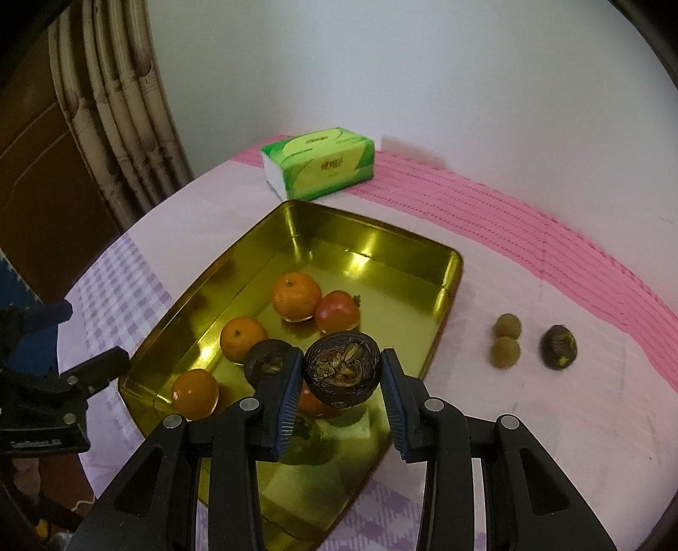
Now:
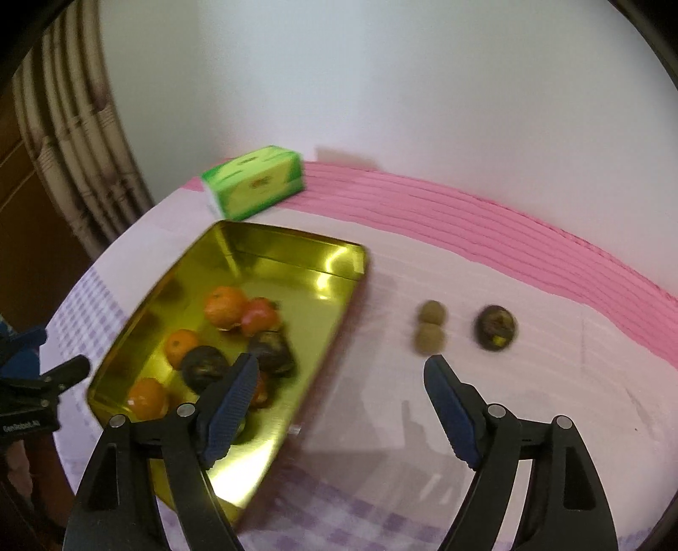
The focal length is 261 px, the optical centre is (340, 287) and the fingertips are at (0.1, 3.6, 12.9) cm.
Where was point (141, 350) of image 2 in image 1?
[186, 334]
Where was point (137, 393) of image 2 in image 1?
[185, 387]
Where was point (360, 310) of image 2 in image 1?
[447, 316]
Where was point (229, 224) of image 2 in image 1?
[301, 204]
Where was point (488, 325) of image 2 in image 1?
[556, 345]
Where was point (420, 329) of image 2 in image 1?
[498, 341]
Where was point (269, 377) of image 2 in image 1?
[347, 379]
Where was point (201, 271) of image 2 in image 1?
[261, 252]
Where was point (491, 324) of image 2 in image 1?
[558, 344]
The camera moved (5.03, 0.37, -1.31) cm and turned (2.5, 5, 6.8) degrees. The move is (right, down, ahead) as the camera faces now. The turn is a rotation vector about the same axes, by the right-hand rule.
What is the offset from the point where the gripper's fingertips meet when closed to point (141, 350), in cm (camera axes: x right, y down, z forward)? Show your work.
In image 1: (186, 334)
Lens distortion: too large to triangulate
Depth by eye ≈ 18.8 cm
Right of the camera ≈ -18.8 cm
Down from the camera ≈ 5.9 cm
From the fingertips = (right, down, depth) - fingertips = (-18.8, 5.9, 18.8) - (0.1, 3.6, 12.9) = (-18.9, 2.3, 5.9) cm
Between the fingers? no
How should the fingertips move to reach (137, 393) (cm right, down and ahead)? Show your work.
In image 1: (185, 387)
Lens distortion: too large to triangulate
Depth by eye ≈ 14.7 cm
Right of the camera ≈ -16.2 cm
Down from the camera ≈ 8.5 cm
From the fingertips = (right, down, depth) - fingertips = (-16.2, 8.5, 14.7) - (0.1, 3.6, 12.9) = (-16.3, 4.9, 1.8) cm
Between the fingers? no
